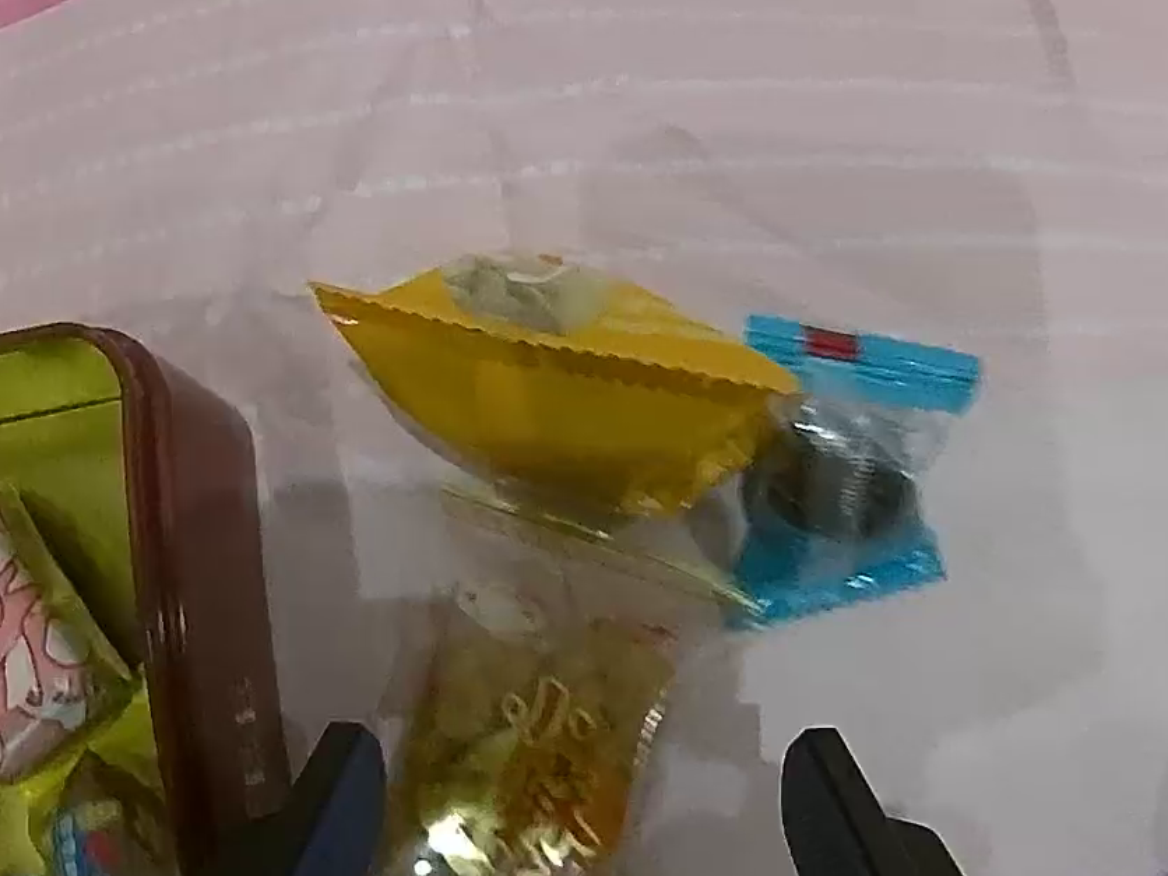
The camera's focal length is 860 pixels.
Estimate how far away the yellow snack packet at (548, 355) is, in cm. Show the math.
Real size: about 3.5 cm
Endpoints: (500, 481), (582, 267)
Apparent size = sqrt((582 - 500)^2 + (481 - 267)^2) = 229 px
Depth = focal length * real size / apparent size = 860 * 3.5 / 229 = 13.1 cm
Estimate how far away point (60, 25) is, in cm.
15.0
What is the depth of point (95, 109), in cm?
14.9
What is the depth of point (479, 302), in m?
0.12
